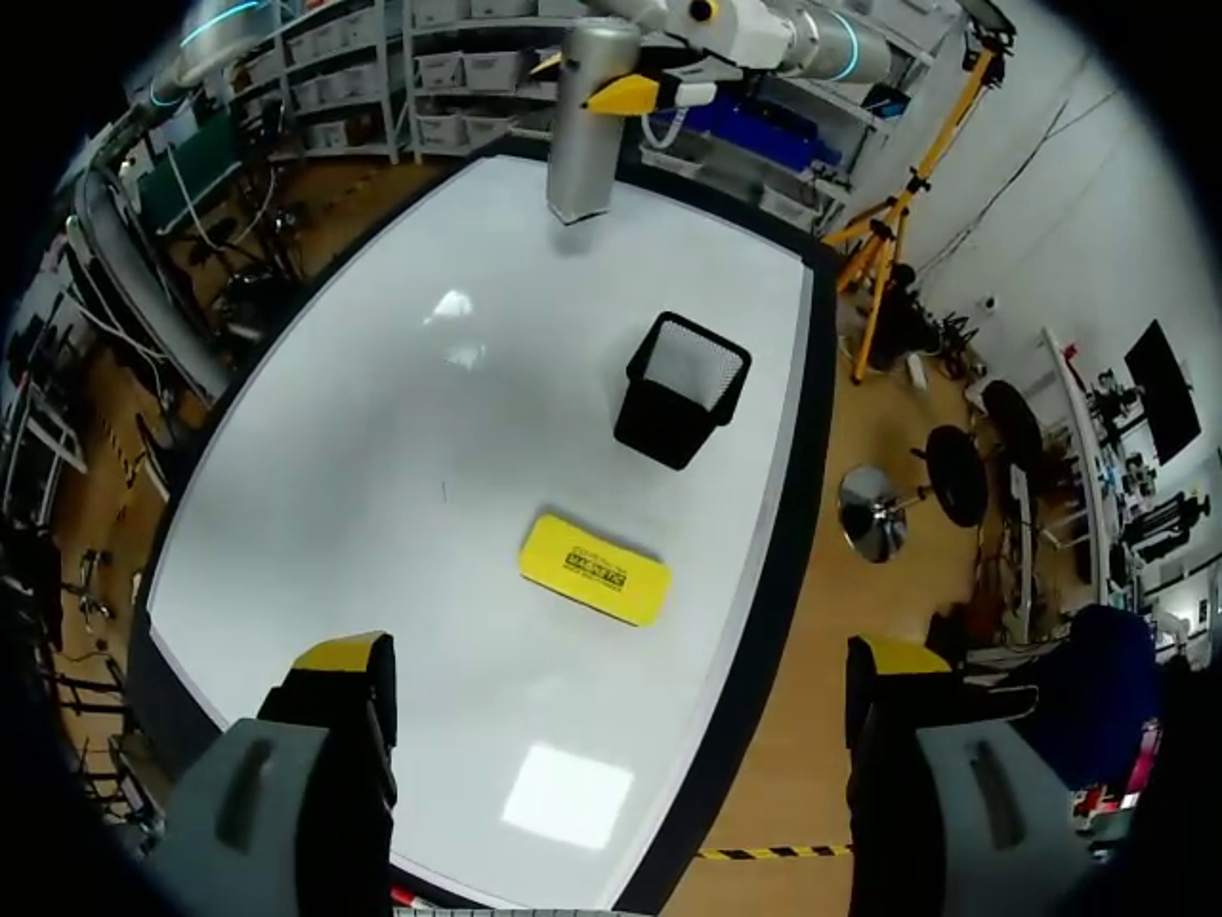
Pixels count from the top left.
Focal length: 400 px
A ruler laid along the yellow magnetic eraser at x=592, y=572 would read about 110 mm.
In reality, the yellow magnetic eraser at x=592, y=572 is 48 mm wide.
